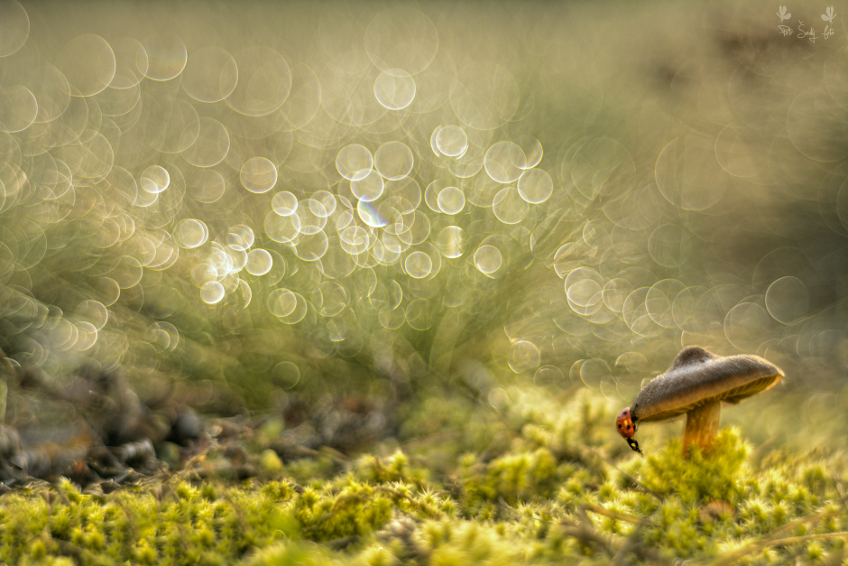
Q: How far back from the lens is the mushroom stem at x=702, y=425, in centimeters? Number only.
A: 10.7
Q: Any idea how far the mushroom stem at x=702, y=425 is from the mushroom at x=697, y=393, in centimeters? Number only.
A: 1.9
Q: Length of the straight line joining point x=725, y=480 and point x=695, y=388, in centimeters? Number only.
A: 2.4
